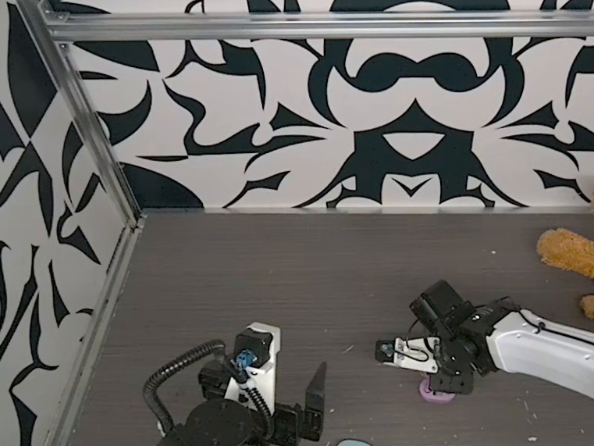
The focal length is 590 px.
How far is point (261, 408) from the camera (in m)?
0.57
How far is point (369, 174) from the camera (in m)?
1.22
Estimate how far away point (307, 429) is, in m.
0.66
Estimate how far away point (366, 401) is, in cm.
96.1
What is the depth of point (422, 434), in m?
0.93
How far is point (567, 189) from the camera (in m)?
1.26
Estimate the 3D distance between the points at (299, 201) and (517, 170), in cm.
46.6
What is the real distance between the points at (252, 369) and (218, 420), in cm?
7.4
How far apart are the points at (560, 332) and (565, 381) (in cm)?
5.2
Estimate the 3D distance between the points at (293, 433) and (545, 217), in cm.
81.5
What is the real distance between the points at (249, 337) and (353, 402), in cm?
41.9
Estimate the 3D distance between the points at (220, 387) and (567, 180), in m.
0.89
